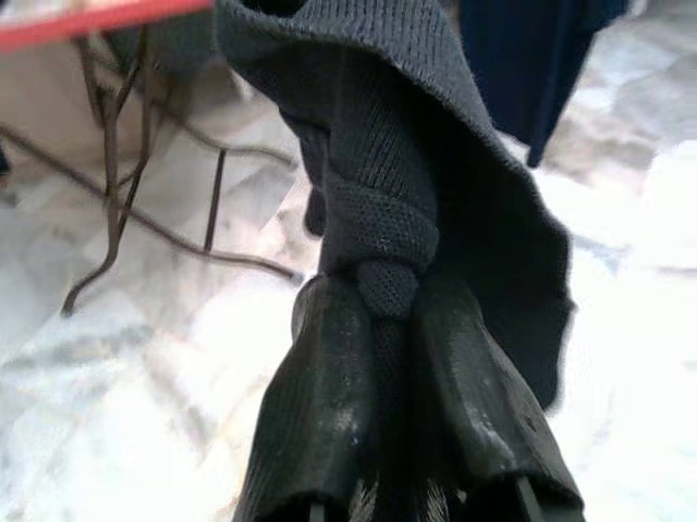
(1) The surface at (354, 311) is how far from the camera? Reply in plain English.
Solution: The surface at (354, 311) sits about 7.3 cm away.
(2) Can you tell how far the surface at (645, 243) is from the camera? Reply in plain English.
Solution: Looks like 97.7 cm.
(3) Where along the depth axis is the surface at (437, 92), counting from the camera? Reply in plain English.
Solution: Around 6.8 cm.
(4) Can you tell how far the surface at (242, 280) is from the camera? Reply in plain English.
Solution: Somewhere near 108.8 cm.
